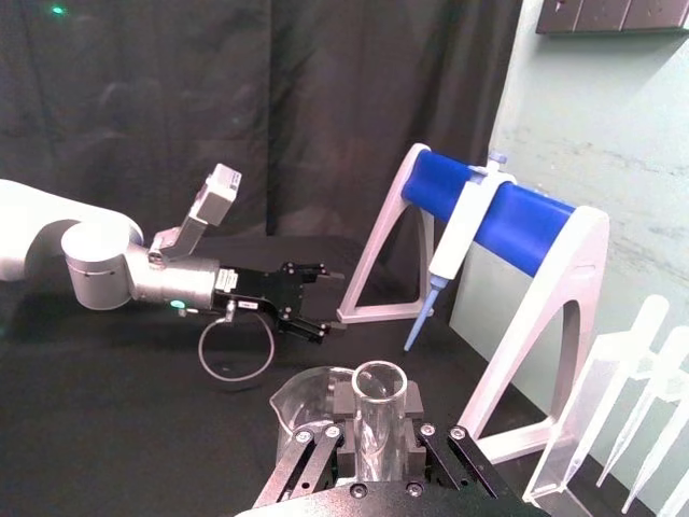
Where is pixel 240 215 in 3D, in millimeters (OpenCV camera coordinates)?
(-216, -91, 888)

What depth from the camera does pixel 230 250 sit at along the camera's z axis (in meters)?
0.84

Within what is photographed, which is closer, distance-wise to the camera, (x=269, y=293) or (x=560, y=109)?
(x=269, y=293)

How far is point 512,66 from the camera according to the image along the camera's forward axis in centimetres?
88.5

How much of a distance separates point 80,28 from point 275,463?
714 millimetres

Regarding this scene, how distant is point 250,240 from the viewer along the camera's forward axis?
89.0cm

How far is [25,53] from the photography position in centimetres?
66.1

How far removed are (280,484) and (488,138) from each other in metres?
0.93

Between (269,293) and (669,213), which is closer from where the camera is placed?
(269,293)

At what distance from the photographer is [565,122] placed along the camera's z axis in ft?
2.58

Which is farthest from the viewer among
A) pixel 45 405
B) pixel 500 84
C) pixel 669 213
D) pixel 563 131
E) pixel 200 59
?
pixel 500 84

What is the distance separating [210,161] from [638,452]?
91.2cm

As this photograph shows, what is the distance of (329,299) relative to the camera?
70.8 cm

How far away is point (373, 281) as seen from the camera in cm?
79.5

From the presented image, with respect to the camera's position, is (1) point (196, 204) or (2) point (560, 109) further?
(2) point (560, 109)

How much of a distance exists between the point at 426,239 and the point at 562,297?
0.29 metres

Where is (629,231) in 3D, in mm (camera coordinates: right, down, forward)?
(473, -47, 697)

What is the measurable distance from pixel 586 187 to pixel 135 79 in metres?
0.81

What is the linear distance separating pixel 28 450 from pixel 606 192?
866mm

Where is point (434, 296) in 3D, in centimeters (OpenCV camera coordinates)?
(10.1, 4.2, 47.3)

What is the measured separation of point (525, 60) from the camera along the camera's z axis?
0.86 meters

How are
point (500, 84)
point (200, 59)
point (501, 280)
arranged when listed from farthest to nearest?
point (501, 280) > point (500, 84) > point (200, 59)

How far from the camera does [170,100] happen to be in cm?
74.4
